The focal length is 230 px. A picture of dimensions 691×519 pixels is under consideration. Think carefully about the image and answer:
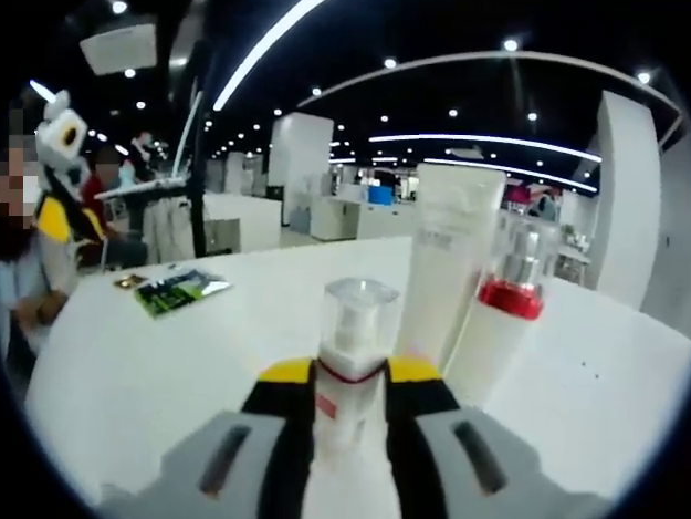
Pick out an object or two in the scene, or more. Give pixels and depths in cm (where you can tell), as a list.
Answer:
- tall white tube (442, 270): 12.3 cm
- white table (149, 381)
- red collar (510, 298): 8.9 cm
- small clear-capped spray bottle (354, 336)

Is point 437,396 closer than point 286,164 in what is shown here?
Yes

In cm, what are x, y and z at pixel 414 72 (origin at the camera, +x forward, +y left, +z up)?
(233.6, -94.3, 260.8)

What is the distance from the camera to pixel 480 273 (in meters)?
0.108

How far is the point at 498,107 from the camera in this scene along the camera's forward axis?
2.511 meters

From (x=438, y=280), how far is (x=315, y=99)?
4.517 m

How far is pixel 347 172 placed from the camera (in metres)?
5.078

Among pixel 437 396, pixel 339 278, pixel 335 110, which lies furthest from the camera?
pixel 335 110

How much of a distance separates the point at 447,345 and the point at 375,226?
9.000 ft

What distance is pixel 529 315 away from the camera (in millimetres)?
81

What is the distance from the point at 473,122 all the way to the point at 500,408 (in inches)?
188.60

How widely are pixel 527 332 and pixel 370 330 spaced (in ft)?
0.260

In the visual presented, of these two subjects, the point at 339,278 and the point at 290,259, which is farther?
the point at 290,259

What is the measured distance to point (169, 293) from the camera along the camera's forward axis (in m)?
0.285

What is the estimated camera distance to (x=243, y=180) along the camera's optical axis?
4.711m

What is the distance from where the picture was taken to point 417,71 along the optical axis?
7.500ft

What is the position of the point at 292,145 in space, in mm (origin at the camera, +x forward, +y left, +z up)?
(4006, 1034, 2196)

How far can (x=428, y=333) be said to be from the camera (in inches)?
5.30
